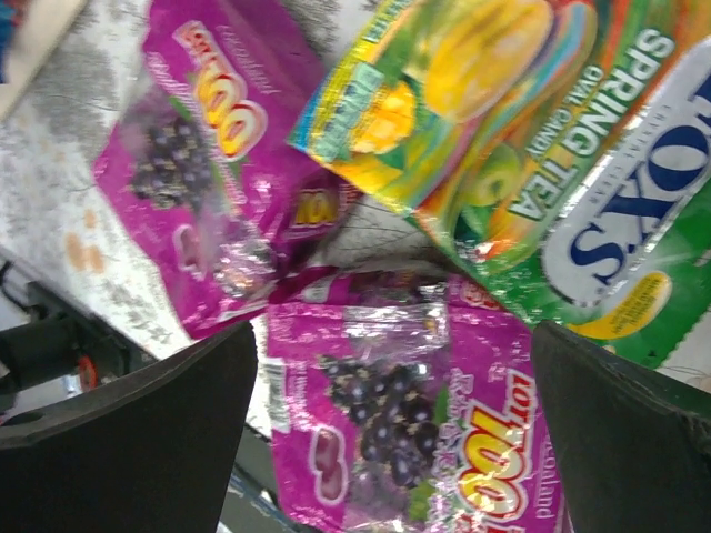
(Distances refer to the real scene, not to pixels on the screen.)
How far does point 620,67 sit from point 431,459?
0.166 meters

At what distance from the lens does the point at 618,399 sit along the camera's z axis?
0.087 metres

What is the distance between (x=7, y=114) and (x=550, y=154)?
0.574 m

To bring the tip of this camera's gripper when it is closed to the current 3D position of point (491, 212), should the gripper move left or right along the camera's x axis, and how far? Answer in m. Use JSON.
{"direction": "right", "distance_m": 0.036}

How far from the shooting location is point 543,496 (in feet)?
0.593

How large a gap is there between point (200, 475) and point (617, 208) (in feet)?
0.474

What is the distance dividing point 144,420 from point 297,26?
245 millimetres

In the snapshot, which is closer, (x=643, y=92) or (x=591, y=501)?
(x=591, y=501)

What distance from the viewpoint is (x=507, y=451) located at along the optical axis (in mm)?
182

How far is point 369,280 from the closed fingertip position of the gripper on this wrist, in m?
0.079

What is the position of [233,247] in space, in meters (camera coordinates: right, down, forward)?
(-0.061, -0.010, 0.248)

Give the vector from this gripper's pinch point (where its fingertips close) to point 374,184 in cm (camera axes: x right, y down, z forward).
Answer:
(-0.4, -5.2, 4.1)

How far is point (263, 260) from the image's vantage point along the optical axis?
244 millimetres

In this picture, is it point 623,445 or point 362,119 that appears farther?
point 362,119

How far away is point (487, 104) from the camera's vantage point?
16.8cm

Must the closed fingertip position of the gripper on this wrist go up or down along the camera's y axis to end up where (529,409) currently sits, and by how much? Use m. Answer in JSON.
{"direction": "down", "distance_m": 0.034}

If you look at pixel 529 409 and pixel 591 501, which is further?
pixel 529 409

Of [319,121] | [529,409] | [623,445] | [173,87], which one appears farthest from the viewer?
[173,87]

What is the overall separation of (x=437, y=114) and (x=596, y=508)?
0.135 m

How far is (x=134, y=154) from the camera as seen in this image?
0.279m

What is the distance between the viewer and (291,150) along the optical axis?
0.683 ft

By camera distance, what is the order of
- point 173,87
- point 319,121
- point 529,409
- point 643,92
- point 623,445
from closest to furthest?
point 623,445 < point 643,92 < point 529,409 < point 319,121 < point 173,87

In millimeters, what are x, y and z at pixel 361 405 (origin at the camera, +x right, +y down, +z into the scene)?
(4, 68, 235)

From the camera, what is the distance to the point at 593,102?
6.03 inches

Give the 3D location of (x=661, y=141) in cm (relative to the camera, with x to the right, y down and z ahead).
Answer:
(9.9, -4.0, 14.6)

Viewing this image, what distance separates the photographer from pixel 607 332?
0.161m

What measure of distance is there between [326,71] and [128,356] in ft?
1.182
